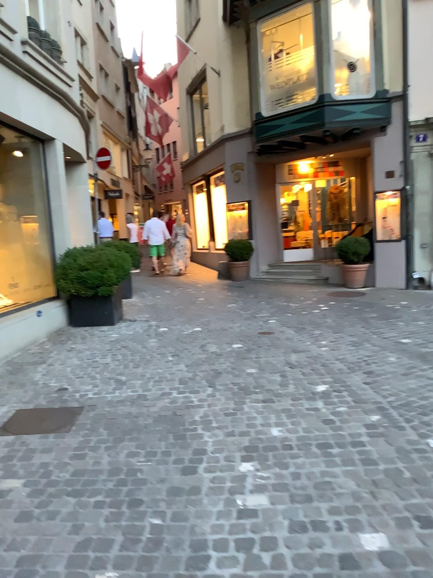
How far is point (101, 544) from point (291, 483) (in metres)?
0.98

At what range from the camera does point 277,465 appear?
265 cm

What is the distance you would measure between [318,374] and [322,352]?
78 centimetres

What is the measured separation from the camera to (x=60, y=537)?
205 cm

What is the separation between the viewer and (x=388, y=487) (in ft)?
7.78

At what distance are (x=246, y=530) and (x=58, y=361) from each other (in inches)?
131

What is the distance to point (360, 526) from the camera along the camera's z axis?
81.2 inches

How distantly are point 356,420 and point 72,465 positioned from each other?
183 centimetres

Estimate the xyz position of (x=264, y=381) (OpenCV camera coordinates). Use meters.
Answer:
(0.42, 0.85, 4.13)

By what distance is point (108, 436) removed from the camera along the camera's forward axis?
10.2 ft

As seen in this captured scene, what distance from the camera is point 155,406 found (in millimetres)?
3598

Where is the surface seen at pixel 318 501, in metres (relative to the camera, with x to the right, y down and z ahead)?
(0.49, 1.04, 2.27)

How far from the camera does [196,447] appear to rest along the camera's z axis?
2924 mm

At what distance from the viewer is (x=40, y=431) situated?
3.22 metres

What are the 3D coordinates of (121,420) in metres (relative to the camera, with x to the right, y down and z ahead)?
(-0.66, 0.97, 3.37)

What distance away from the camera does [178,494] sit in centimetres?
240
